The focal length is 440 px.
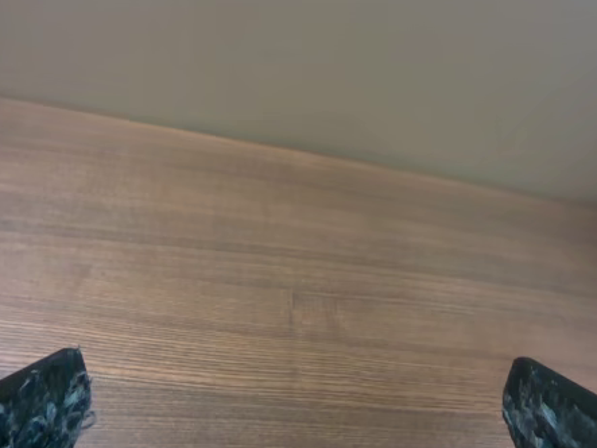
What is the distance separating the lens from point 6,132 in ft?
1.575

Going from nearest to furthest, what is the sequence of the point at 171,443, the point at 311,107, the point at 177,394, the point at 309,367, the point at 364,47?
the point at 171,443 < the point at 177,394 < the point at 309,367 < the point at 364,47 < the point at 311,107

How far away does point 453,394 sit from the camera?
324 mm

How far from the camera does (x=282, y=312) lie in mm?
353

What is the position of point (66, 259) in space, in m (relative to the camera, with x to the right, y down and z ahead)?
(-0.184, 0.028, 0.347)

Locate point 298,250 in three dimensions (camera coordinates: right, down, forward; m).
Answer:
(0.000, 0.025, 0.425)

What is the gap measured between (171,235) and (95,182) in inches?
4.36

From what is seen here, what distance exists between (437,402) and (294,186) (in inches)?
11.47

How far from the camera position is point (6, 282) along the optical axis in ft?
1.035

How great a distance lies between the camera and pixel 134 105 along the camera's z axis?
57.3cm

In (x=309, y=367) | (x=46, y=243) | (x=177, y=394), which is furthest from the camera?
(x=46, y=243)

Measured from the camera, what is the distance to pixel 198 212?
43.9cm

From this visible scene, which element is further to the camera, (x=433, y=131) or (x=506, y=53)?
(x=433, y=131)

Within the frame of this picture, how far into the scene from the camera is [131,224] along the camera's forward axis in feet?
1.312

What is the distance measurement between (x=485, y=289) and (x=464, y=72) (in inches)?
11.75

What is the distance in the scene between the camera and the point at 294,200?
0.500m

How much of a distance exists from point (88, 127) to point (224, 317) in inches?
13.27

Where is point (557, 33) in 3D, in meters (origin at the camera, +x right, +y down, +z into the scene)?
(0.331, -0.244, 0.548)

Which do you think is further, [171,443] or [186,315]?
[186,315]

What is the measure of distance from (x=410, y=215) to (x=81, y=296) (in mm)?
369

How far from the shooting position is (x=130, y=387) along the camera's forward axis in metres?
0.271

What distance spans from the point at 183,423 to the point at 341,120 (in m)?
0.447

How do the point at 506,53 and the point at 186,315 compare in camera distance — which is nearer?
the point at 186,315
